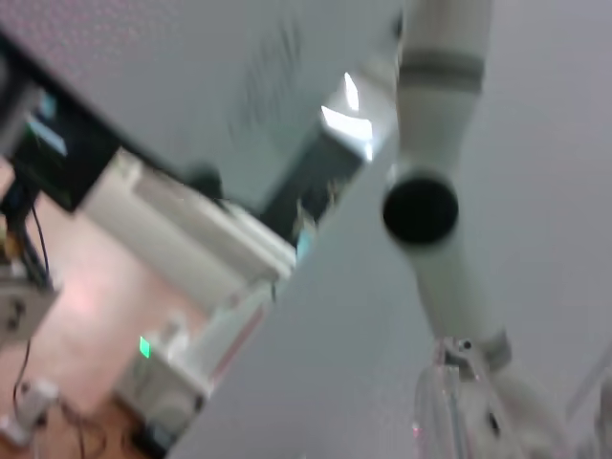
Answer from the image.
[INFO] the surface at column 269, row 328 ↔ the surface at column 552, row 141 distance: 18 inches
[INFO] the surface at column 231, row 426 ↔ the surface at column 489, row 157 distance: 20 inches
[INFO] the surface at column 547, row 198 ↔ the surface at column 326, row 380 distance: 15 inches
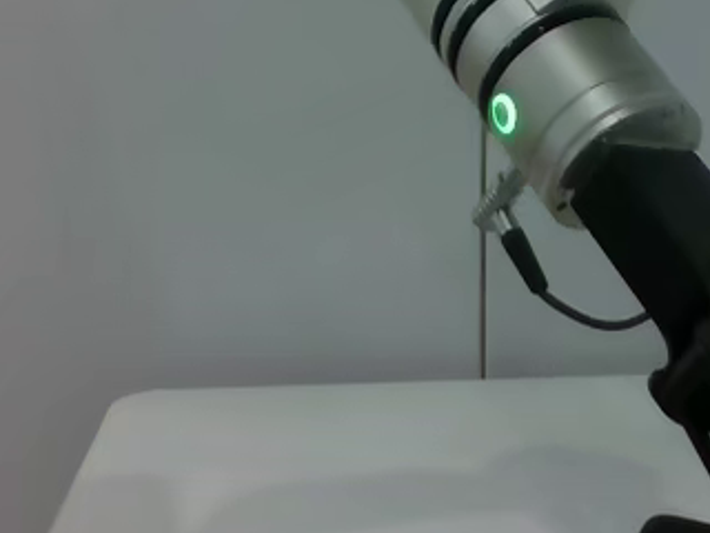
[INFO] the surface at column 16, row 165 ↔ the surface at column 318, row 407 distance: 9 inches
[INFO] the surface at column 25, row 394 ↔ the surface at column 18, row 216 distance: 4 inches
[INFO] the surface at column 575, row 176 ↔ the surface at column 309, row 169 distance: 14 inches
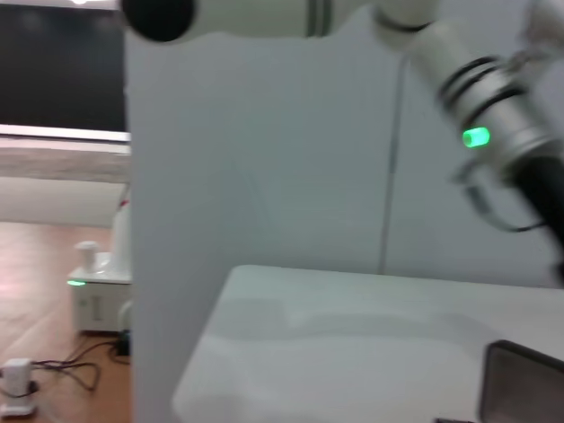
[INFO] the surface at column 150, row 160 ↔ the surface at column 128, row 278 distance: 57 inches
[INFO] the surface at column 110, row 171 ↔ the surface at column 30, row 399 distance: 145 inches
[INFO] the surface at column 369, row 57 ↔ the surface at column 107, row 63 distance: 200 inches
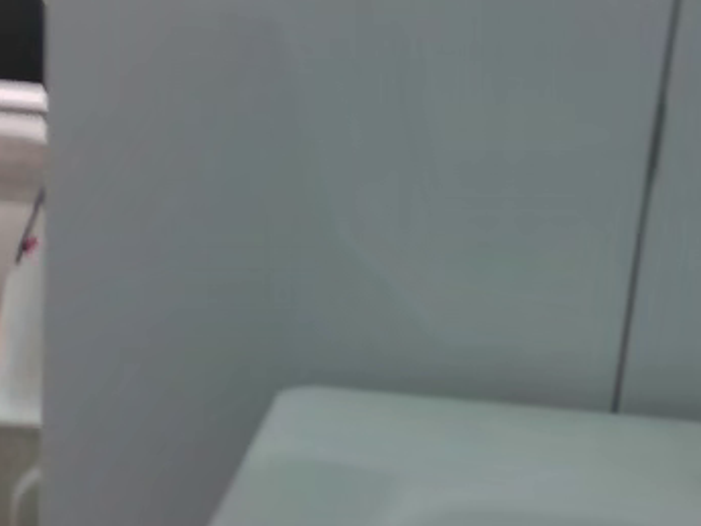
[INFO] the surface at column 571, row 522 ↔ the surface at column 671, row 191 distance: 10 inches
[INFO] the surface at column 651, row 33 ↔ the surface at column 212, row 114 distance: 11 inches
[INFO] the surface at column 25, row 299 ↔ the surface at column 673, row 453 distance: 61 inches
